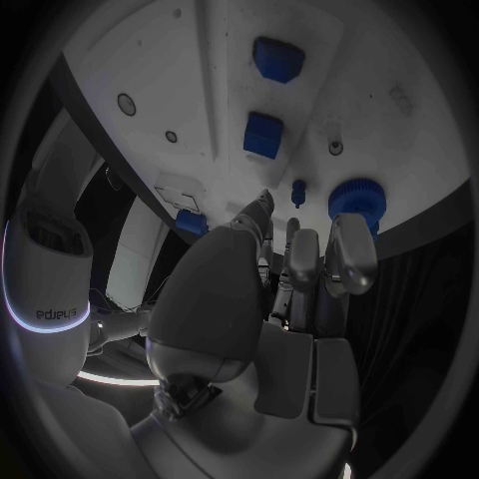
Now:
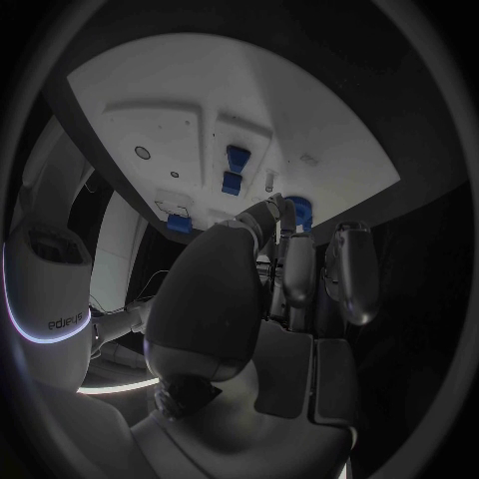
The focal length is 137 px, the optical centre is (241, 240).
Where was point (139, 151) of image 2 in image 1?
[122, 102]
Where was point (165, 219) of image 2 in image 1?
[174, 215]
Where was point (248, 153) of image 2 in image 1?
[301, 54]
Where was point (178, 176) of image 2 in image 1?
[176, 139]
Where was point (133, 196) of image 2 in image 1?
[139, 186]
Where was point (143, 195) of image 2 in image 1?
[147, 183]
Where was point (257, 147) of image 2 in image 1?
[320, 39]
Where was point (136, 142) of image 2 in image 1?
[117, 88]
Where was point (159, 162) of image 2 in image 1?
[149, 118]
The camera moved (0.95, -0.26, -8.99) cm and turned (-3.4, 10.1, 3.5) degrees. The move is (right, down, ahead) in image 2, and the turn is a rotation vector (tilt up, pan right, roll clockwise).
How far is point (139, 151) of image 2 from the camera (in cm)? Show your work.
In image 1: (122, 102)
Lens distortion: too large to triangulate
Estimated depth ≈ 13.4 cm
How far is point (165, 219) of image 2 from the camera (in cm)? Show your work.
In image 1: (174, 215)
Lens distortion: too large to triangulate
Estimated depth ≈ 39.4 cm
